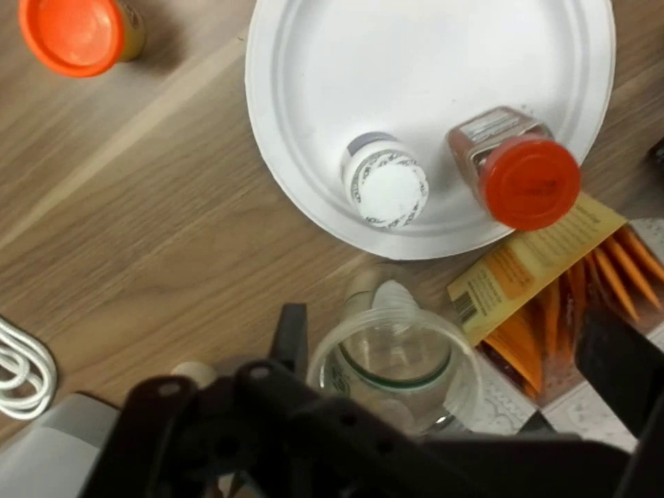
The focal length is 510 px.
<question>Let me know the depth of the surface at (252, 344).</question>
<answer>40.0 centimetres</answer>
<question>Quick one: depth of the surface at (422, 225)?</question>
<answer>34.4 centimetres</answer>
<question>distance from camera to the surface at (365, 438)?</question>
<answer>8.6 centimetres</answer>
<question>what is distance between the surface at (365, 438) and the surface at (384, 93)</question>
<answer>27.2 centimetres</answer>
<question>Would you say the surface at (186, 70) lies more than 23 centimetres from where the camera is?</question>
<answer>Yes</answer>
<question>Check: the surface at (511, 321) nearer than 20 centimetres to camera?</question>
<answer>No</answer>
